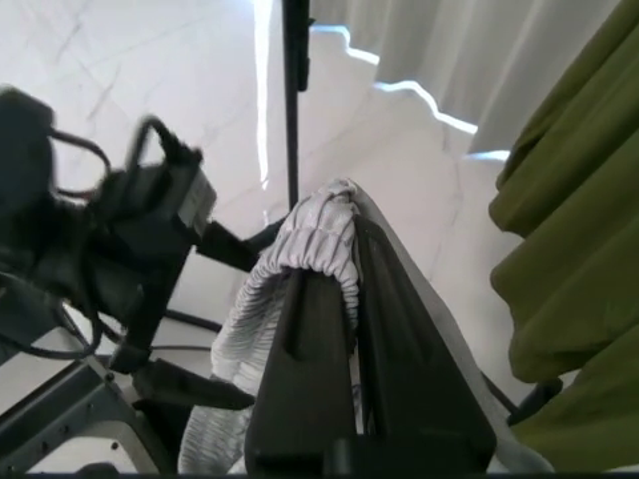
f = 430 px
how much behind the spot at pixel column 61, row 423 is the spot at pixel column 551, row 63
[A] 95.7 centimetres
[B] 63.7 centimetres
=> [B]
How far from the camera would you say the spot at pixel column 87, row 79 is?
[A] 231.2 centimetres
[B] 142.4 centimetres
=> [B]
How far does the camera sit from the spot at pixel column 485, row 286?
[A] 112.0 centimetres
[B] 61.9 centimetres
=> [A]
Is the spot at pixel column 75, row 437 farther from the camera than the spot at pixel column 300, row 68?
[A] No
[B] Yes
=> [A]
Could you check if the spot at pixel column 314, row 100 is closer to the camera than 180 centimetres?
[A] Yes
[B] No
=> [A]
How far is the spot at pixel column 485, row 286 to the spot at pixel column 314, row 100?
[A] 79.7 centimetres
[B] 47.3 centimetres
=> [A]
What distance is there between the spot at pixel column 551, row 63 and the spot at pixel column 300, row 68?
[A] 102.9 centimetres
[B] 33.2 centimetres
[C] 70.5 centimetres
[D] 48.4 centimetres
=> [C]
The spot at pixel column 61, row 423 and the spot at pixel column 75, row 437: distance?
=> 2.1 centimetres
